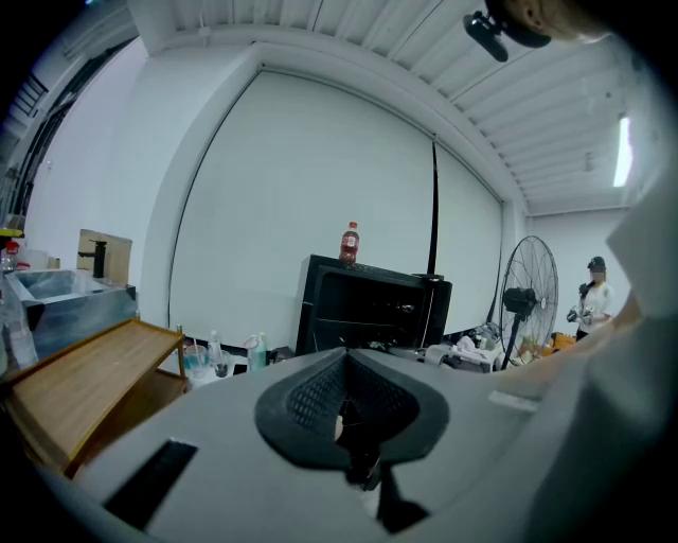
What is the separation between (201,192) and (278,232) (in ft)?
1.684

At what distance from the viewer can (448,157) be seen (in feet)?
4.382

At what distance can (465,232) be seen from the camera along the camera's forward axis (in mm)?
1391

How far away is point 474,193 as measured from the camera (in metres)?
1.498

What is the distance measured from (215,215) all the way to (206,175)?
0.267 m

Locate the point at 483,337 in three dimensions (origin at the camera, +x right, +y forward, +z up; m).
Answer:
(1.751, 1.502, -0.828)

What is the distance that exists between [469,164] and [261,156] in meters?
2.285

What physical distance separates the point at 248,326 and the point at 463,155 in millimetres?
2638

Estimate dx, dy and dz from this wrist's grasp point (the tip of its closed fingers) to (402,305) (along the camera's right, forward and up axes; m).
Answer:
(0.187, 0.381, -0.060)

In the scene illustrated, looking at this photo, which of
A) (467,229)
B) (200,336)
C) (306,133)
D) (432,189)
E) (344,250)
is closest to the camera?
(344,250)

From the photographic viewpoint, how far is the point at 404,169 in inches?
43.55

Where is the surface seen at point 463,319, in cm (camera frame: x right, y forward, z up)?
(130.6, 143.4, -52.6)

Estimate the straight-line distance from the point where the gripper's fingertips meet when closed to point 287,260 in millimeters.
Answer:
801

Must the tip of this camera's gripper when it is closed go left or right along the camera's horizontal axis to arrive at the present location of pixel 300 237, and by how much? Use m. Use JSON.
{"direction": "left", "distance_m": 0.237}

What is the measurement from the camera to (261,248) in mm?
795

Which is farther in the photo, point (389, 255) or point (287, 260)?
point (389, 255)

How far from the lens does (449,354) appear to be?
0.198 m

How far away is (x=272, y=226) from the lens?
812mm

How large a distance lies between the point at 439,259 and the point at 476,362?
1.234m

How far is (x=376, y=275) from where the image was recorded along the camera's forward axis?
0.392 meters

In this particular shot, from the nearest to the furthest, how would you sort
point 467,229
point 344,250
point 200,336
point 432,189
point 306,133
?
point 344,250 → point 200,336 → point 306,133 → point 432,189 → point 467,229

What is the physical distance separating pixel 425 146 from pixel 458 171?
54.1 centimetres

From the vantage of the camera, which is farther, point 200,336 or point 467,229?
point 467,229

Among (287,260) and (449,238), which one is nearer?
(287,260)

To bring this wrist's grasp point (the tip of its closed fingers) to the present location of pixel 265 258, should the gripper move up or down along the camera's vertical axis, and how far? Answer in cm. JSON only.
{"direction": "up", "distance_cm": 12.0}

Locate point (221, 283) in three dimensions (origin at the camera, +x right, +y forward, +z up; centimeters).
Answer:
(-63.1, 72.9, -6.9)

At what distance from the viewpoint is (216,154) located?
2.218 feet
